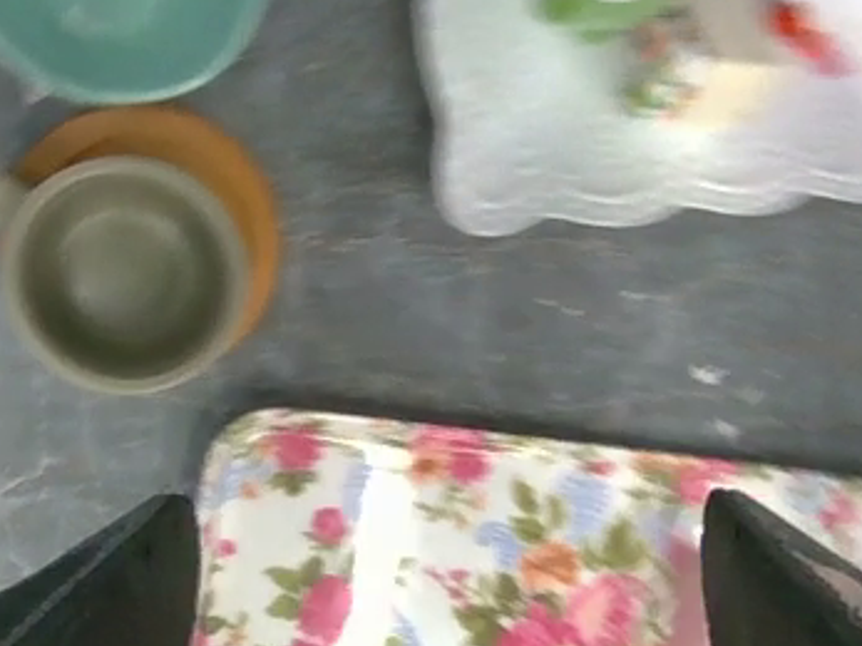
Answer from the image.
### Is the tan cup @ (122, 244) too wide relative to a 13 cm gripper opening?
No.

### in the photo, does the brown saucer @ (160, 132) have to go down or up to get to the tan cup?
down

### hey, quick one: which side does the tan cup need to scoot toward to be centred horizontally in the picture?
right

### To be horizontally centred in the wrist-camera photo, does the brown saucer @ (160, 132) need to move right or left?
right

